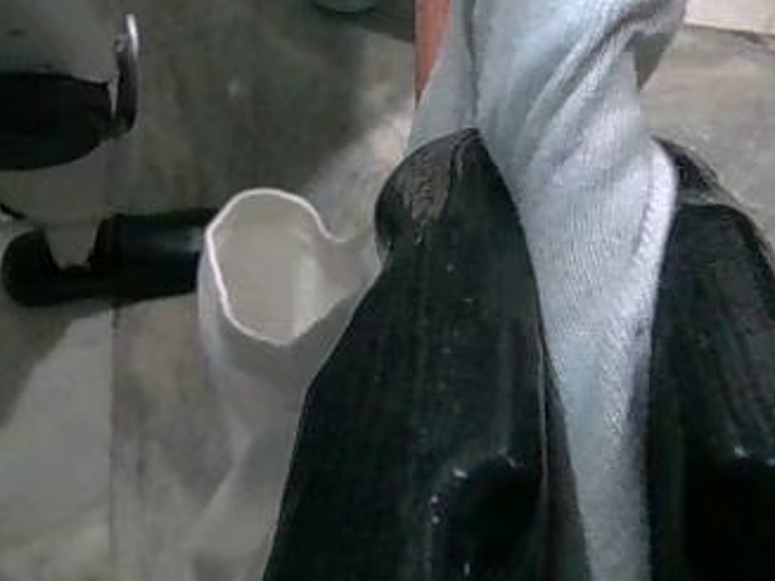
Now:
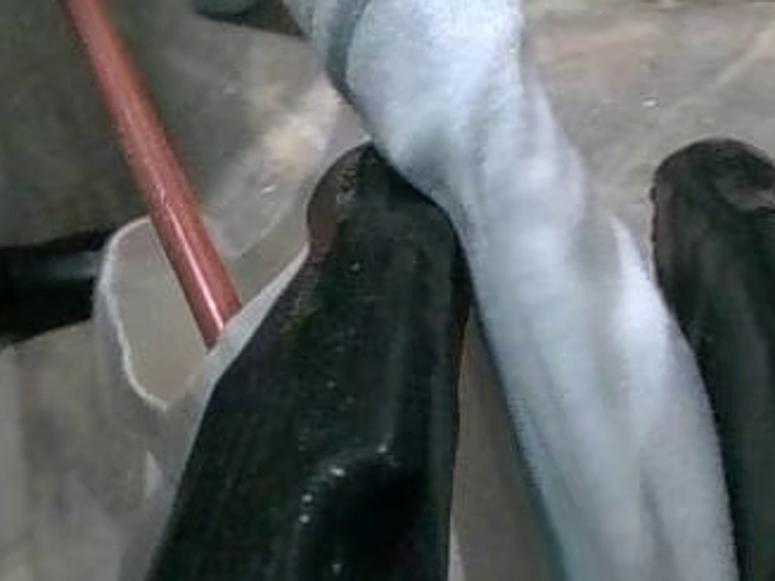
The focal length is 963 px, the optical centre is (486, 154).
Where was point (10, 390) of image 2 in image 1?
[106, 353]
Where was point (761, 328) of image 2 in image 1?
on the gripper
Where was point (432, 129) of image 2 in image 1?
moved
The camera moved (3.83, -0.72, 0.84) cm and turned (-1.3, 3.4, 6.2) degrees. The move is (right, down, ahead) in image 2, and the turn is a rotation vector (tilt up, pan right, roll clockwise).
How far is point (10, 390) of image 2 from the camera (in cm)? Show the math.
Same point in image 1: (106, 353)
Lens distortion: small
Corrected for the turn = (106, 353) rotated by (1.3, -3.4, -6.2) degrees = (64, 379)
Disparity in x = 64 - 10 = 54 px
Pixels from centre = 64 - 486 = -422 px
Depth = (focal length · move right - pixels from centre · move ahead) / disparity = (963 · 3.83 - (-422) · 0.84) / 54 = (3688.29 - (-354.48)) / 54 = 4042.77 / 54 = 74.9 cm
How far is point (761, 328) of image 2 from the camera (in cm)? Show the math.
Same point in image 1: it moves with the camera, so can't triangulate
Depth by eye ≈ 6.8 cm
